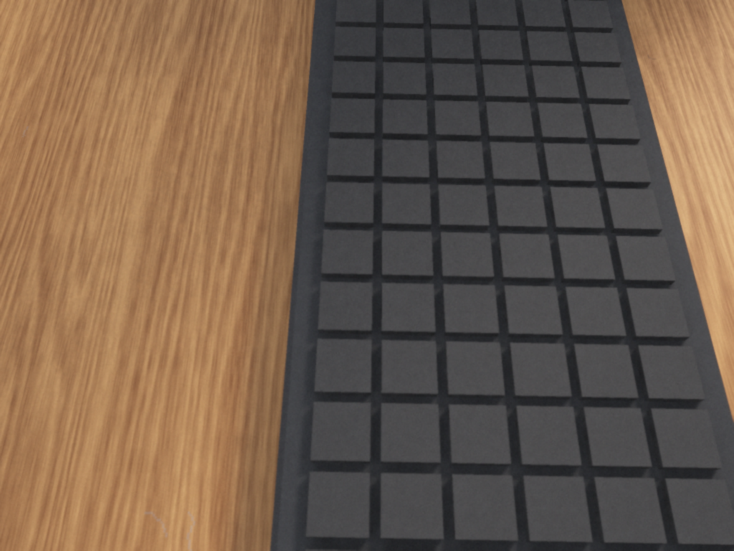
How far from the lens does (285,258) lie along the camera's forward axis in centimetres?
21.4

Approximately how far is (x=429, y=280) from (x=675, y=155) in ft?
0.39

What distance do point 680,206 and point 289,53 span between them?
0.547 feet

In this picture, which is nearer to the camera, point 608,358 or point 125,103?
point 608,358

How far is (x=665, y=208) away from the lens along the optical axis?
210mm

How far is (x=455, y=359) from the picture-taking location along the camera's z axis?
18.0 centimetres

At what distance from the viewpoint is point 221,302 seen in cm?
20.6

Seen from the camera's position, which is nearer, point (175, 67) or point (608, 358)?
point (608, 358)

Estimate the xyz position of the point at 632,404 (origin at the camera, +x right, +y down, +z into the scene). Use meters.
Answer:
(0.076, 0.037, 0.177)

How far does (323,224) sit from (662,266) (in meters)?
0.11

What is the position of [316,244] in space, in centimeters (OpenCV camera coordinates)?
(-1.6, -1.0, 20.1)

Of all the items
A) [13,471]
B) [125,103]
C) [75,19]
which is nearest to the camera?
[13,471]

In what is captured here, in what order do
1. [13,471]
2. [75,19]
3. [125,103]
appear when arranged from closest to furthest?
1. [13,471]
2. [125,103]
3. [75,19]

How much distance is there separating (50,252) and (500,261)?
0.15 m

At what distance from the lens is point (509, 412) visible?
176 mm

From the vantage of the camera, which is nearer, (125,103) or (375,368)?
(375,368)

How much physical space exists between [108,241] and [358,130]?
0.316 feet

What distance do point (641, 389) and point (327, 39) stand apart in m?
0.17

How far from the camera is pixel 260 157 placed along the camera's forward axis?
0.23 m

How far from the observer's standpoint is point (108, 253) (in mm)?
214

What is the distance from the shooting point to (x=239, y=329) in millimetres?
202

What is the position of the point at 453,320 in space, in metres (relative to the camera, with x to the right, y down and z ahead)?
(0.026, 0.013, 0.186)

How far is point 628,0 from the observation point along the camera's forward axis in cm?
28.0
